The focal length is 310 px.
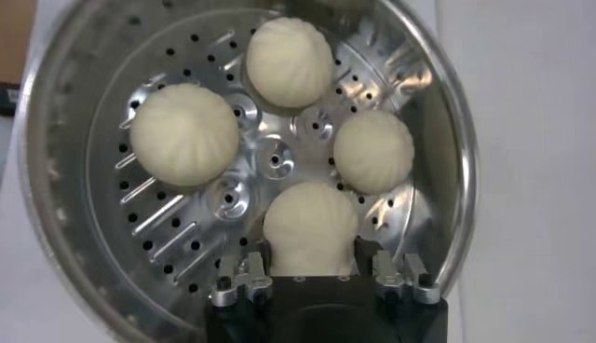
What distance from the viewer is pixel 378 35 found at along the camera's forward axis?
10.77 inches

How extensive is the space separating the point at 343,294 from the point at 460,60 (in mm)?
506

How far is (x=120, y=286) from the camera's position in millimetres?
193

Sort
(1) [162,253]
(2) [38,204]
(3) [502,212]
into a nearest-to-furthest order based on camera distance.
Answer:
(2) [38,204], (1) [162,253], (3) [502,212]

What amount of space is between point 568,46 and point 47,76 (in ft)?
1.892

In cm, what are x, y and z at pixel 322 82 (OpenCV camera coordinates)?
(1.8, -7.5, 24.2)

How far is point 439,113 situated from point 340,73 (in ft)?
0.318

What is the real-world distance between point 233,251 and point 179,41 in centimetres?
17.9

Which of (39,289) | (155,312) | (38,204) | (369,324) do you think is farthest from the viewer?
(39,289)

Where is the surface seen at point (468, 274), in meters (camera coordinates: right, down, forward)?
(0.258, 0.149, 0.466)

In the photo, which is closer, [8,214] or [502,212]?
[8,214]

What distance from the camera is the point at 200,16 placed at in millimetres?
262

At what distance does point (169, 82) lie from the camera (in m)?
0.248

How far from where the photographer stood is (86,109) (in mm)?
213

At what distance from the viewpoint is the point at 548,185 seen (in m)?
0.437

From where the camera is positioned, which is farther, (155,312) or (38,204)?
(155,312)

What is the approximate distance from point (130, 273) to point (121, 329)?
61 mm

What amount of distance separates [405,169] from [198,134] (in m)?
0.162

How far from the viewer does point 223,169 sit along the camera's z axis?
0.223 metres

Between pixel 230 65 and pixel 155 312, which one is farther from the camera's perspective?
pixel 230 65

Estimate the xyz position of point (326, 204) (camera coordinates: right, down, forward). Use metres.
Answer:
(0.020, 0.021, 0.235)

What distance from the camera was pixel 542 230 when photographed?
17.49 inches

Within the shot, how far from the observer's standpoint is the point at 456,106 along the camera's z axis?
256 mm
